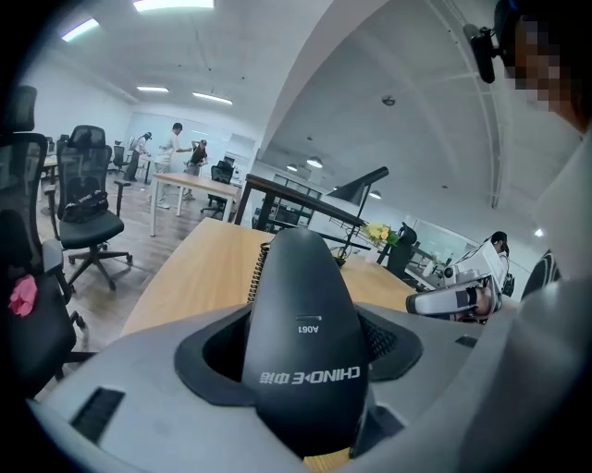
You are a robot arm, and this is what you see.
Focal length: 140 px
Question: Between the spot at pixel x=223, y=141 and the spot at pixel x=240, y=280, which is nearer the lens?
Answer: The spot at pixel x=240, y=280

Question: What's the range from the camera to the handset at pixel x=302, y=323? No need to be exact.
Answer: 3 inches

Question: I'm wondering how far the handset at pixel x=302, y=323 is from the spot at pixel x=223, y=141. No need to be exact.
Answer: 220 inches

